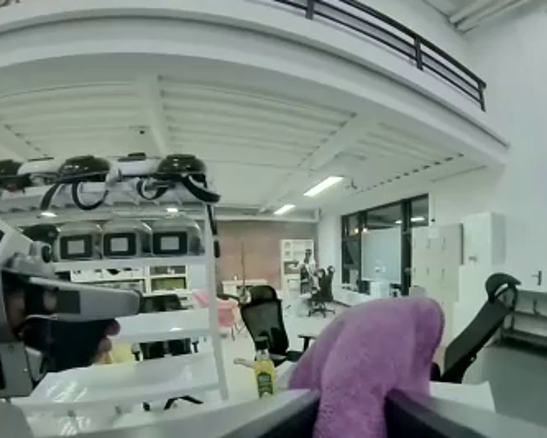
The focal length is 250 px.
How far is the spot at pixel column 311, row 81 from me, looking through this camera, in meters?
I'd estimate 1.704 m.
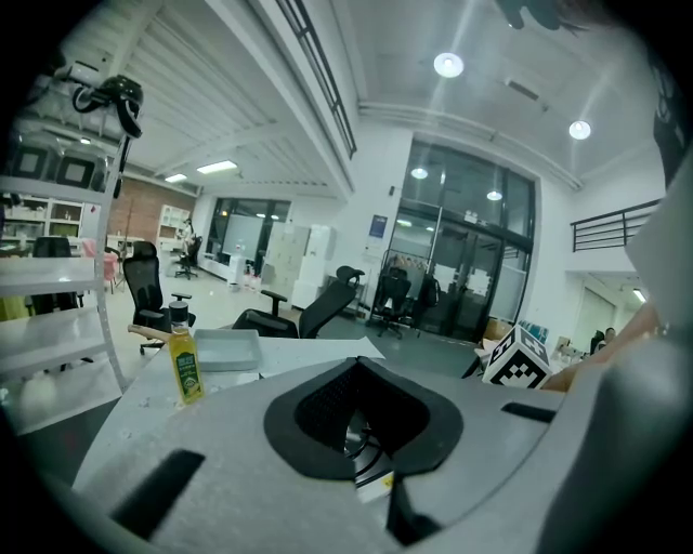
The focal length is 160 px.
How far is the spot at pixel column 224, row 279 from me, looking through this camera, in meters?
I'd estimate 3.937 m.
